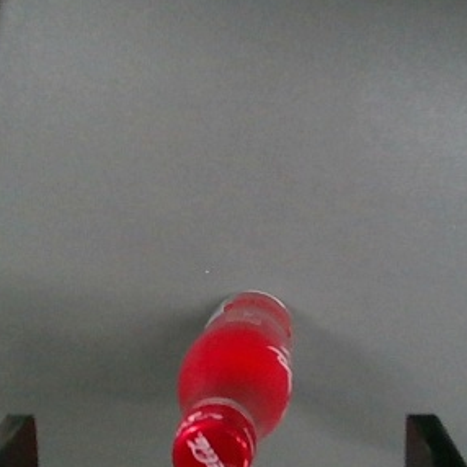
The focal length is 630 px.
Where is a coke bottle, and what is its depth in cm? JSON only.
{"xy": [211, 384], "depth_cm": 24.9}
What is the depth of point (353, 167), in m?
0.388
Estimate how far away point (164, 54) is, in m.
0.390
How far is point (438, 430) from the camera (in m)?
0.123
